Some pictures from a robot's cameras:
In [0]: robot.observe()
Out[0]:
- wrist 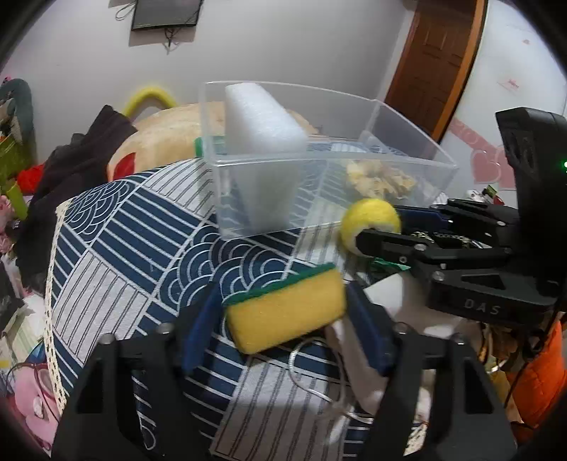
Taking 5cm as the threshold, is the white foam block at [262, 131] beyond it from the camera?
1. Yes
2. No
1
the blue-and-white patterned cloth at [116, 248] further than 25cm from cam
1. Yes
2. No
2
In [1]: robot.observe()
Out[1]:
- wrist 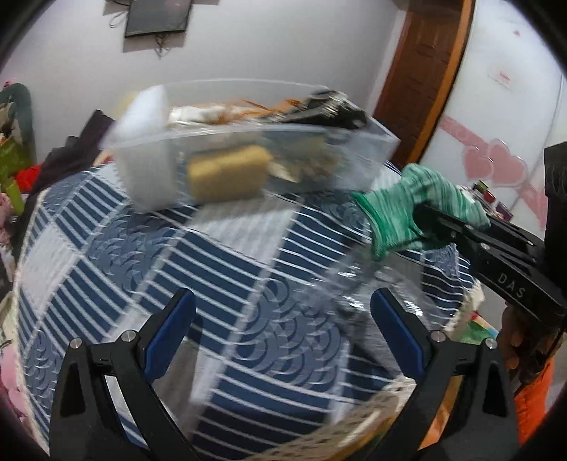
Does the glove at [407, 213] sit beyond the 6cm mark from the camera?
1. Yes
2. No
1
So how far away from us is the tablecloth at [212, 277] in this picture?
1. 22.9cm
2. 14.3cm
2
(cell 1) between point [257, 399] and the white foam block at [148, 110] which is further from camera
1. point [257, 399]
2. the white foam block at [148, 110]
2
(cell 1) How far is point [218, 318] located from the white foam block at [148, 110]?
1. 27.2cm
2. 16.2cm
2
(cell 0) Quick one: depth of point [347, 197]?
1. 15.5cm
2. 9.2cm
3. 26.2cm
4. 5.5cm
1
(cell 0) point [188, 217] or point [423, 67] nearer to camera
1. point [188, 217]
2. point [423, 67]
1
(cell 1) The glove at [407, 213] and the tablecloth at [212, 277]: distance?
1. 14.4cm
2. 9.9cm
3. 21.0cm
1
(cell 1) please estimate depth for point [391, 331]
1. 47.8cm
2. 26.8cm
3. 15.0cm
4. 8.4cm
4
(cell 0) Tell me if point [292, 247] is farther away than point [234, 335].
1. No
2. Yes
2
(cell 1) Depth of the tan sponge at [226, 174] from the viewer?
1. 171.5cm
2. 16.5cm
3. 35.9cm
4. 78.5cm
2
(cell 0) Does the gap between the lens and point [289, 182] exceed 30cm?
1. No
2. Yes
1
